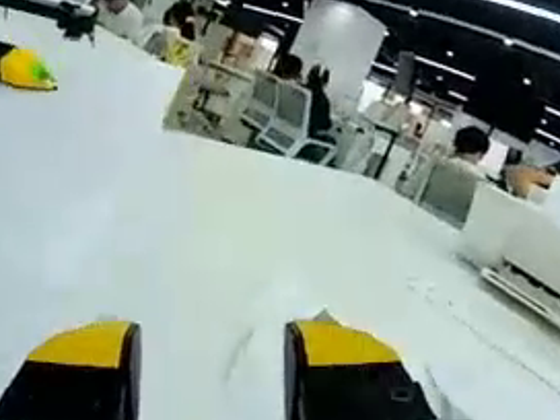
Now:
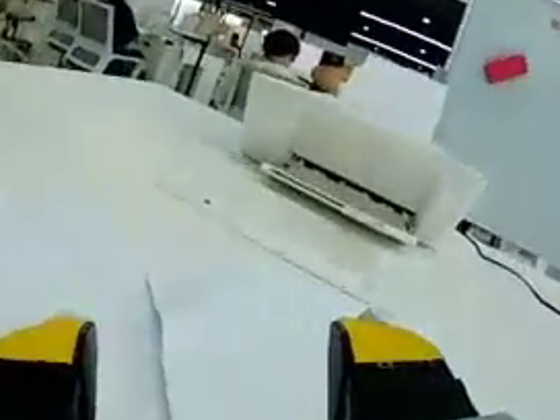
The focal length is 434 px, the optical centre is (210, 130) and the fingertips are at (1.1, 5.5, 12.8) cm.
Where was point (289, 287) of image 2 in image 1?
[514, 381]
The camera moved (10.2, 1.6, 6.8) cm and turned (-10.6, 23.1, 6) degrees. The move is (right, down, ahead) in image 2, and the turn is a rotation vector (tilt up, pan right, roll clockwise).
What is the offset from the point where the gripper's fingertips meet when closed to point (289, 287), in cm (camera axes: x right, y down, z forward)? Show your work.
Match in image 1: (514, 381)
Lens distortion: too large to triangulate
Depth: about 35.9 cm
Right of the camera: about 6.9 cm
Down from the camera: about 13.8 cm
Offset = (right, down, depth) - fingertips = (6.9, 13.8, 35.9) - (1.1, 5.5, 12.8) = (5.8, 8.3, 23.1) cm
Between the fingers? no
